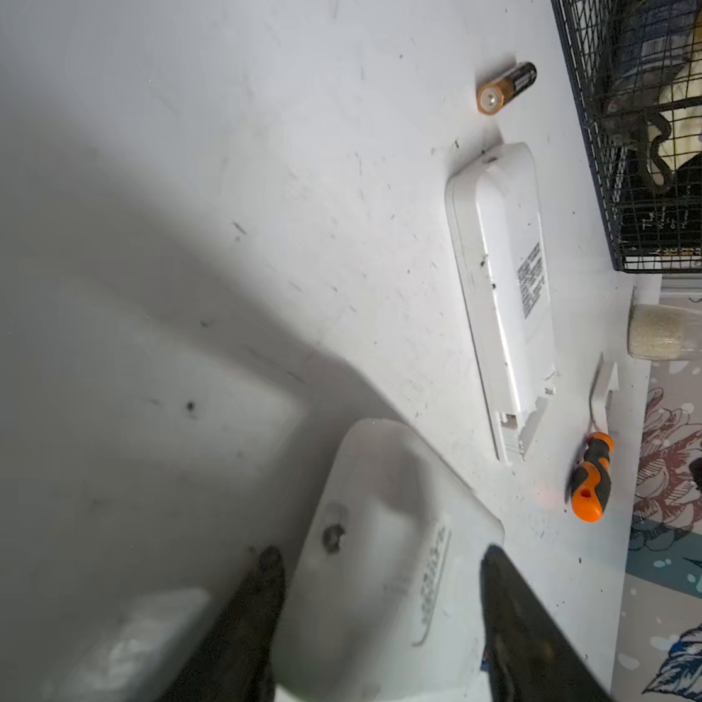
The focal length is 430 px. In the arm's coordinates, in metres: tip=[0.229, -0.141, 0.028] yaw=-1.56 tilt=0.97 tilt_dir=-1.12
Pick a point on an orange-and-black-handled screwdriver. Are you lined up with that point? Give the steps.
Orange-and-black-handled screwdriver: pixel (589, 480)
Going straight down, the gripper lands at: (310, 535)
Offset right in the picture ≈ 0.260 m
Offset up in the picture ≈ -0.080 m, after correcting for the viewing angle (in raw pixels, the point is above the landing spot)
Picture right, in the arm's axes = (cos(yaw), sin(yaw)) = (cos(-1.56), sin(-1.56)) = (0.011, -1.000)
Picture up, in the arm's axes = (-sin(yaw), cos(yaw)) = (1.000, 0.011)
Move = offset right × picture right + offset up × picture up = 0.260 × (0.011, -1.000) + (-0.080) × (1.000, 0.011) = (-0.077, -0.261) m
Target = tip + move = (0.229, -0.141) + (-0.077, -0.261) = (0.152, -0.402) m
Length of the move = √((-0.077)² + (-0.261)²) = 0.272 m
Lined up (within 0.02 m)? 0.272 ≥ 0.02, so no
